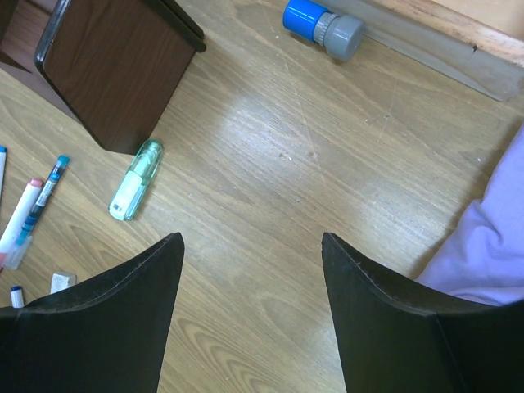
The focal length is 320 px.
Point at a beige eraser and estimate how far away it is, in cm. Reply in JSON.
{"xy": [62, 280], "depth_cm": 33.2}
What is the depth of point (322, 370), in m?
0.28
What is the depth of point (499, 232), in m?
0.23
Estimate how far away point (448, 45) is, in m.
0.23
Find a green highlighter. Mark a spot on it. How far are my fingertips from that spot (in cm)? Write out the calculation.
Where the fingertips would meet: pixel (251, 240), depth ≈ 14.9 cm
Green highlighter: pixel (139, 176), depth ≈ 31.1 cm
Ahead = object depth - fingertip depth = 31.1 - 14.9 = 16.2 cm
Right of the fingertips ≈ -11.5 cm
Down from the fingertips ≈ -4.1 cm
Straight-line distance = sqrt(ahead^2 + right^2 + down^2) = sqrt(16.2^2 + (-11.5)^2 + (-4.1)^2) = 20.3 cm
